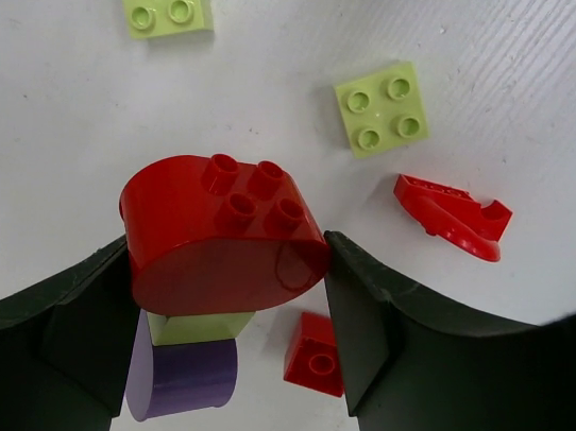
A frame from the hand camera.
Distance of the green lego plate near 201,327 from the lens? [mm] 145 mm.
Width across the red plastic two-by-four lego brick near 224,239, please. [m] 0.053 m.
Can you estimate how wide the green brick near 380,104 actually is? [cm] 3.1 cm.
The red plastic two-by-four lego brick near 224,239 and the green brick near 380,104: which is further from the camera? The green brick.
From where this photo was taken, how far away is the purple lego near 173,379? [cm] 14.7 cm.
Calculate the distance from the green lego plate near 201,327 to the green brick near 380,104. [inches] 4.3 in.
